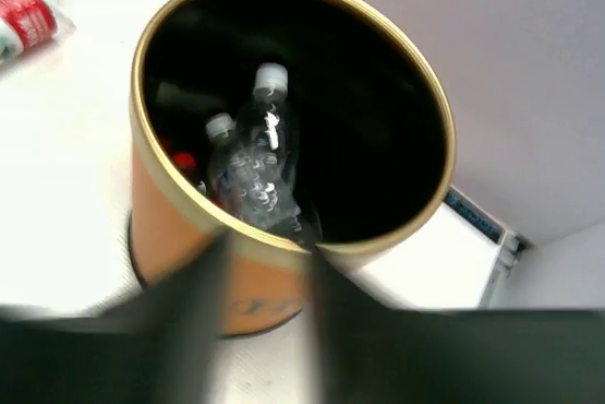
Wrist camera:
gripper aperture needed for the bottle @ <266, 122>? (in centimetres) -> 5.6 centimetres
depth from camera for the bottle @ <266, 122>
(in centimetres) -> 38.6 centimetres
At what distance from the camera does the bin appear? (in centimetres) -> 36.2 centimetres
